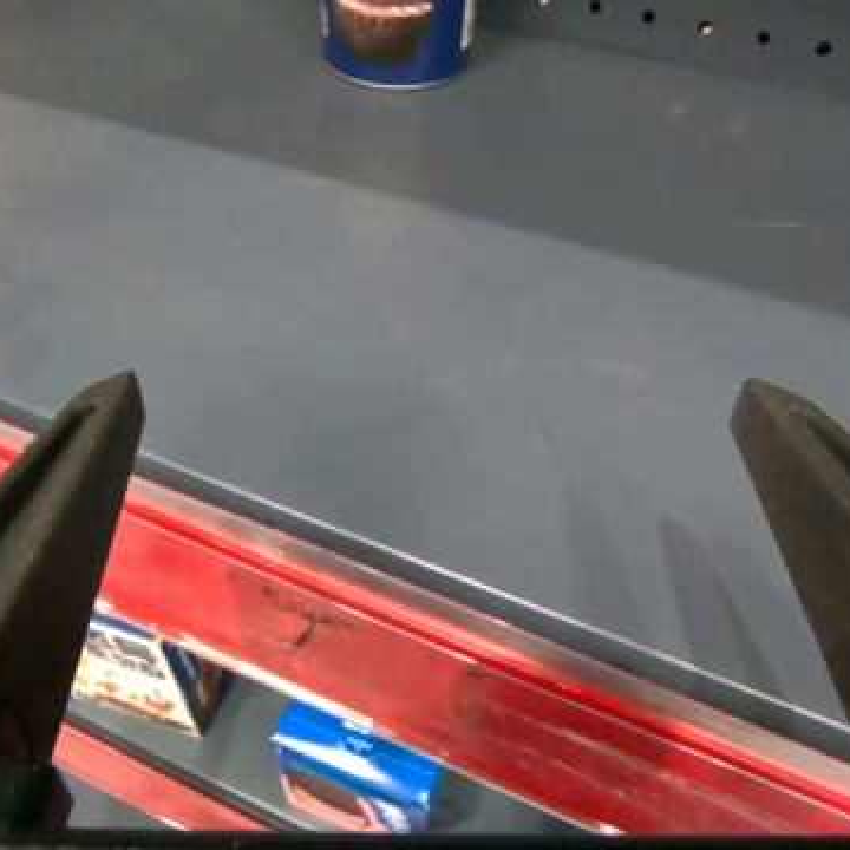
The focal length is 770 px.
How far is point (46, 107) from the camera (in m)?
0.279
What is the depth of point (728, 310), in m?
0.216
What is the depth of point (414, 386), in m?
0.200
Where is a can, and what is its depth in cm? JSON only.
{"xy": [395, 38], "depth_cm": 29.6}
